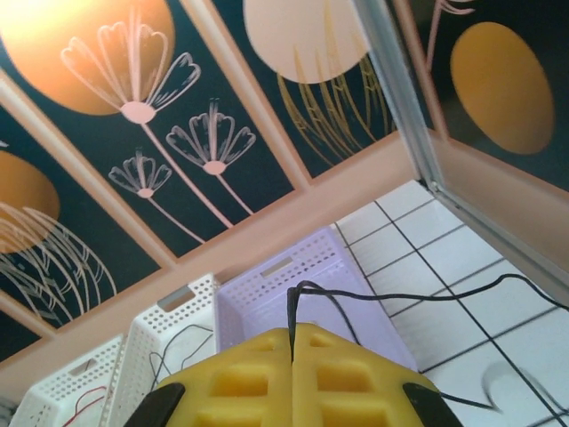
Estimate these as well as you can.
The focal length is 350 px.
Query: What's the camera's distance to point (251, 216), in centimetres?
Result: 77.3 cm
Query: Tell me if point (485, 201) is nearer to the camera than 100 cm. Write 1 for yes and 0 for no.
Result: 1
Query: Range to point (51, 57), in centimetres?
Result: 57.1 cm
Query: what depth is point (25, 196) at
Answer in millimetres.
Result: 670 mm
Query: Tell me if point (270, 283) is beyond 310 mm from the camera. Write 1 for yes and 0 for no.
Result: 1
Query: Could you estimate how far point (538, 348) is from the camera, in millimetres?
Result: 408 mm
